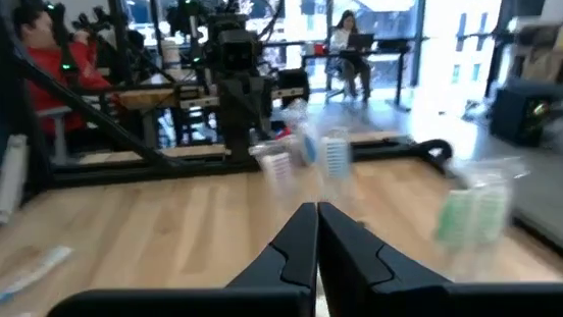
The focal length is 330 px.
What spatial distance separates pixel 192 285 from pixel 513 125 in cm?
336.8

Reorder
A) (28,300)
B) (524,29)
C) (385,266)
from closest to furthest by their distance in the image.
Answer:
(385,266), (28,300), (524,29)

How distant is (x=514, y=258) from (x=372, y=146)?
37.5 cm

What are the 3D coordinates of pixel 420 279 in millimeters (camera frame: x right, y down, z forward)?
(25, 22, 59)

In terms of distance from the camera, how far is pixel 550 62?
3.02 meters

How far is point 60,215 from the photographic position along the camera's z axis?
52.4cm

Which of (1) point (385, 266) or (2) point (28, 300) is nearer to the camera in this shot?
(1) point (385, 266)

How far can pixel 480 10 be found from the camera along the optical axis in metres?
4.26

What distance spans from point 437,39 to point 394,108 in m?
1.36

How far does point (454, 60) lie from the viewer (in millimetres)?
4556

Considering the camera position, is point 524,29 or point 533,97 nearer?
point 533,97

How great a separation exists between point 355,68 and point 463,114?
4.592ft

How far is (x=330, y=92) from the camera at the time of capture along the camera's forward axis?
14.639 feet

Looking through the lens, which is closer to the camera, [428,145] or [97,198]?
[97,198]

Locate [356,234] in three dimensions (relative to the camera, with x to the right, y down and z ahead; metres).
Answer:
(0.018, 0.019, 0.080)

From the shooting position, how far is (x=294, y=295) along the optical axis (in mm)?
34

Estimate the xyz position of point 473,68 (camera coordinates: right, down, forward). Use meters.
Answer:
(2.553, -1.191, 4.327)

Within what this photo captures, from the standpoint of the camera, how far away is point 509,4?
3.39 metres

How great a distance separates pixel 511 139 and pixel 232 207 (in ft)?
10.60

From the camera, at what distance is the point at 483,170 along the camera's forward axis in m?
0.16

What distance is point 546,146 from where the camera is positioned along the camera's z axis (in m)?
2.85

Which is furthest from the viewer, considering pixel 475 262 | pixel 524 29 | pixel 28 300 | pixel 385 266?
pixel 524 29

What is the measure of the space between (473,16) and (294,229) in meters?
5.28
